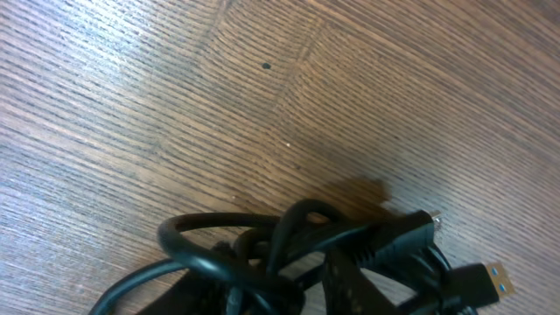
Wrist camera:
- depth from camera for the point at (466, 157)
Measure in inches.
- approximately 5.3 inches
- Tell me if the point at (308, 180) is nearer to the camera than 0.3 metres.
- yes
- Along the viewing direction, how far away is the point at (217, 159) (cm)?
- approximately 12.0 centimetres
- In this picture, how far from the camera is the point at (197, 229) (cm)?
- approximately 12.4 centimetres
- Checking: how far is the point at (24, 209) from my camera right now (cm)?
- approximately 11.4 centimetres
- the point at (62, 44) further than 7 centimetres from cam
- yes
